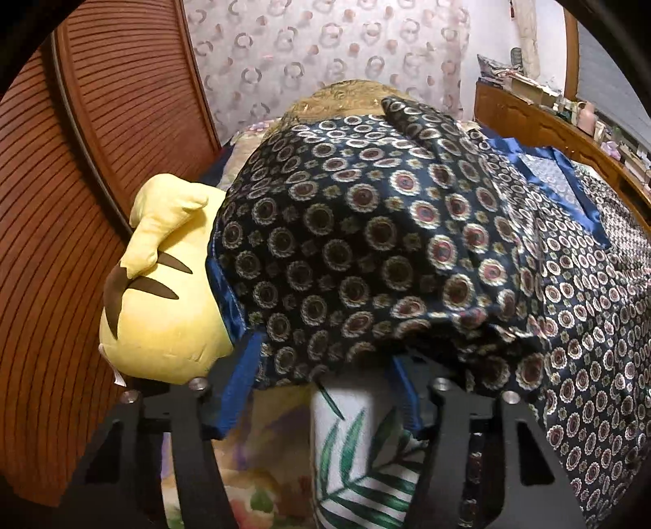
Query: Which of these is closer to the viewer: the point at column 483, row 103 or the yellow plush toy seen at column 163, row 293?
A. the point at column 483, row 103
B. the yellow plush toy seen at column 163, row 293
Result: B
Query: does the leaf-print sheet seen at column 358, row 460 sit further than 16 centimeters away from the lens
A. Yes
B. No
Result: B
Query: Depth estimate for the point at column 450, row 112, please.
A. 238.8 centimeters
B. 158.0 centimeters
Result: B
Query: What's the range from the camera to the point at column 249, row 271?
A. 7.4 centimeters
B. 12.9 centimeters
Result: B
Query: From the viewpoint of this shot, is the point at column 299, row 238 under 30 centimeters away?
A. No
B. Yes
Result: B
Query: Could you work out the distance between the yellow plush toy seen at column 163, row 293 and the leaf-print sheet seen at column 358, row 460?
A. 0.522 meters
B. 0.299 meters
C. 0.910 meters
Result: B
